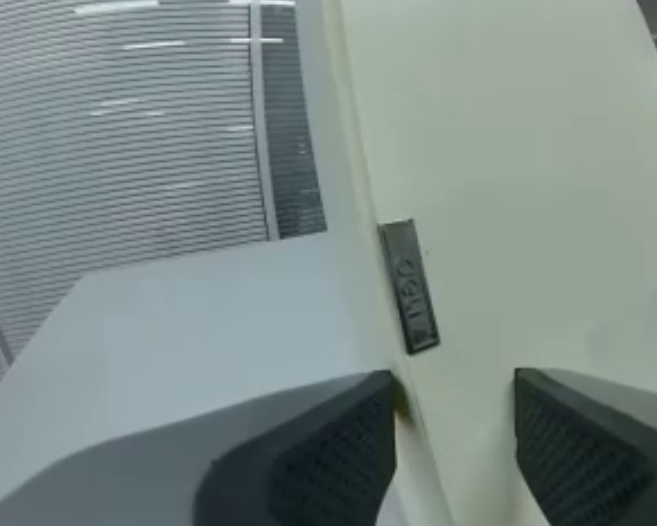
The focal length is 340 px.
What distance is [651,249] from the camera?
0.103 m

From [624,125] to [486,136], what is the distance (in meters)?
0.077

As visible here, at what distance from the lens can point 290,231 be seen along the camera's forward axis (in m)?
1.213

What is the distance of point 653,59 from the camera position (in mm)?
107

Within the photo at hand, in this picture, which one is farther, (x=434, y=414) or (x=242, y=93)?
(x=242, y=93)

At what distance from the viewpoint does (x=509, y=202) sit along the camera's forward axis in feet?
0.322

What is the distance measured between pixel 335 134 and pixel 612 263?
4.56 inches

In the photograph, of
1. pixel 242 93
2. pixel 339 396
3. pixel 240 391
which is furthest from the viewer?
pixel 242 93

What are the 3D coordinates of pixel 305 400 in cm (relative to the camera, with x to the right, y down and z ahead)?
(-0.7, 3.4, 8.7)

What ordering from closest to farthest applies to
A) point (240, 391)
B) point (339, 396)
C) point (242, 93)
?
point (339, 396), point (240, 391), point (242, 93)

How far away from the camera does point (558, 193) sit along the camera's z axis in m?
0.099

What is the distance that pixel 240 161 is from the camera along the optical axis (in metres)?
1.084

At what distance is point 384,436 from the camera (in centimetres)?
10.3

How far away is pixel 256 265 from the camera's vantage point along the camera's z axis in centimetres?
62.2

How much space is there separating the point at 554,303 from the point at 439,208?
5.4 cm

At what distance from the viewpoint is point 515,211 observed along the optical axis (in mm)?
98

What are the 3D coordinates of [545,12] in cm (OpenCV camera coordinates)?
(8.3, -10.5, 9.7)

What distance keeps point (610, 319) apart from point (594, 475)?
0.074 meters

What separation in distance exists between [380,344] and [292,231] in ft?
3.689

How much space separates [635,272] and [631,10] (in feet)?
0.515

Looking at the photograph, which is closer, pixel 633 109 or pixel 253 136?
pixel 633 109

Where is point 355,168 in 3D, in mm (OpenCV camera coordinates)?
(7, -27, 98)

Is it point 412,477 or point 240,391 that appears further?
point 240,391
